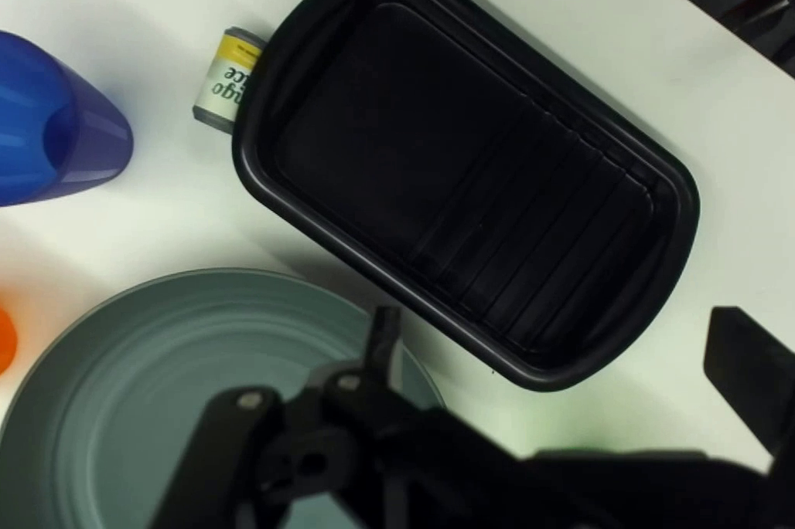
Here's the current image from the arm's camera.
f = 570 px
If the robot shifts sideways to the camera's right, does it go away from or toward the cup? away from
If the plate at pixel 208,330 must leave the photo by the nearest side, which way does it travel, left or right? left
